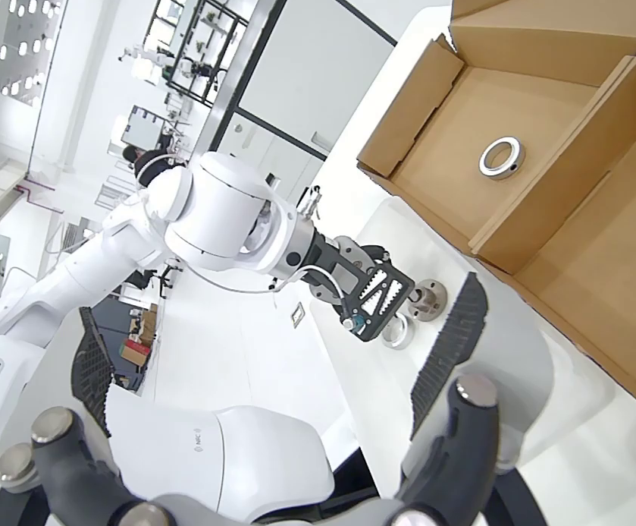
The spot at 123,22 vs the spot at 217,369: is the first one farther from the camera?
Yes
The spot at 629,325 vs the spot at 111,141: is the first one farther from the camera?
No
The spot at 70,109 vs the spot at 350,278: is the first one farther from the camera?
Yes
Tell me the distance between the camera and the spot at 558,206.
The spot at 558,206 sits about 0.37 meters away.
Tell me how far it is between the spot at 70,109 and the spot at 350,278.
My estimate is 6.74 meters.
